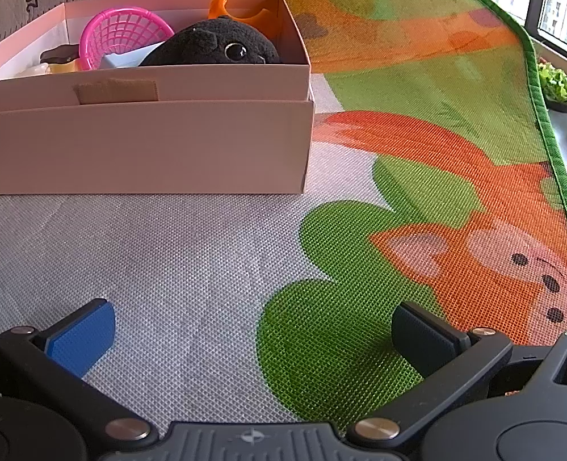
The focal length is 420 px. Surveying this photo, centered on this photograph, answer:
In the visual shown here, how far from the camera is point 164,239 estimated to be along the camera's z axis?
0.18 metres

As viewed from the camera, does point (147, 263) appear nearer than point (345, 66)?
Yes

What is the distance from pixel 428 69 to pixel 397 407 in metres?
0.35

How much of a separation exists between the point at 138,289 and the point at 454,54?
34.7cm

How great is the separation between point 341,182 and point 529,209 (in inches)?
4.46

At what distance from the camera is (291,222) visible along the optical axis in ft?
0.65

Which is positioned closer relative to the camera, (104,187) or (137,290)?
(137,290)

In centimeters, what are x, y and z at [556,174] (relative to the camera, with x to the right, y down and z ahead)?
(18.5, -3.4, 24.1)

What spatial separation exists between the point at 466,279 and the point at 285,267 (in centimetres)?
8.1

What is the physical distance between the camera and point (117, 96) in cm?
17.0

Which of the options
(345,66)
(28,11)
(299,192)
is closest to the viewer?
(299,192)

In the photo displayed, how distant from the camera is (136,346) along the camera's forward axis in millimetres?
142

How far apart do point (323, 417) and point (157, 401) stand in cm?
5.4

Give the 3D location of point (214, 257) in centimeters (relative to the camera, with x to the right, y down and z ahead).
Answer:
(-2.9, 1.1, 17.7)

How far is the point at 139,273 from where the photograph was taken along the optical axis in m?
0.17

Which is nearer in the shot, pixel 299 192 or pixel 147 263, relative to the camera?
pixel 147 263

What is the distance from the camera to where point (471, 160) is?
9.92 inches

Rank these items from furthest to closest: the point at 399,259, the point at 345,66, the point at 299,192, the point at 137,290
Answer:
the point at 345,66 > the point at 299,192 > the point at 399,259 > the point at 137,290

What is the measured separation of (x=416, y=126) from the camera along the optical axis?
28.0 centimetres

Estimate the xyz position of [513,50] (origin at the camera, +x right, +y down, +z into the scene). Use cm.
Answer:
(23.0, -17.1, 34.4)

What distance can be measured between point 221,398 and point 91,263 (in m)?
0.08

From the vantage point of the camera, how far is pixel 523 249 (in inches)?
7.54

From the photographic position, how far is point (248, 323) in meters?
0.15
